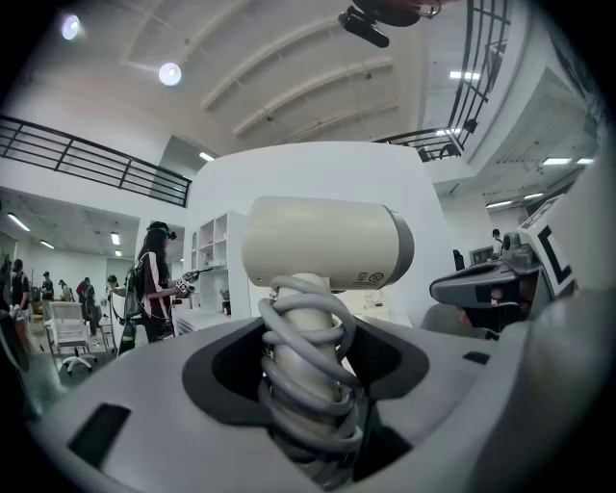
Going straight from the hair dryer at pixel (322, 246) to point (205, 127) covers 5716 mm.
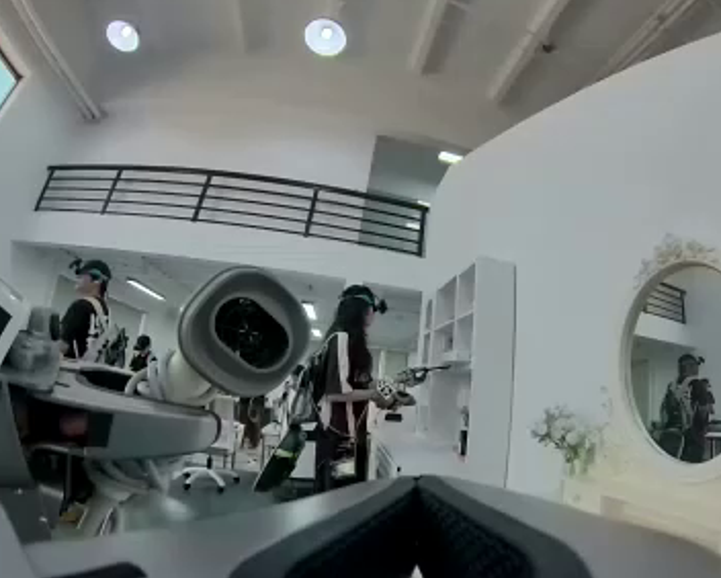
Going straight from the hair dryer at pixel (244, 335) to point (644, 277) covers 1125 mm.
